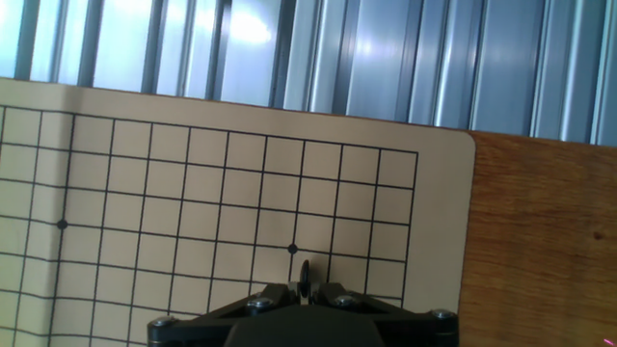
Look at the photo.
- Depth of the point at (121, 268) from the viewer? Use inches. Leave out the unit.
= 10.6
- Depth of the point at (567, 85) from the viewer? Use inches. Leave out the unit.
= 11.0
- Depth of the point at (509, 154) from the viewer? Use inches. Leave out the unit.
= 10.9
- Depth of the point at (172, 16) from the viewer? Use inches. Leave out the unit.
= 10.9
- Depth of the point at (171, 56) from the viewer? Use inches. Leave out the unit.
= 10.9
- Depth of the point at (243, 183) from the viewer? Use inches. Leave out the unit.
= 10.7
